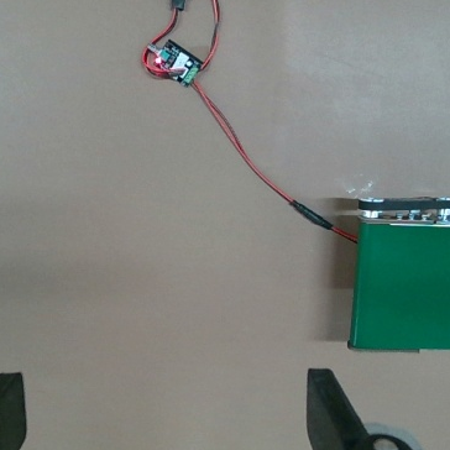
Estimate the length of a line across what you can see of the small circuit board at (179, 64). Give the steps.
Physical span: about 5.0 cm
Edge pixels: (160, 51), (195, 75)
Span in the image = sqrt((195 - 160)^2 + (75 - 51)^2) = 42 px
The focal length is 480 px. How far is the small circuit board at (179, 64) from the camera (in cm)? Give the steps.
Distance from the camera = focal length * physical span / span in the image = 480 * 5.0 / 42 = 57.1 cm
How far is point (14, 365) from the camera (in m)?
0.624
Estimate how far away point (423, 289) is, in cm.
54.7
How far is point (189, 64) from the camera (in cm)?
55.8
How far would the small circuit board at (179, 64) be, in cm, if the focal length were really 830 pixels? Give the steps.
Distance from the camera = focal length * physical span / span in the image = 830 * 5.0 / 42 = 98.8 cm
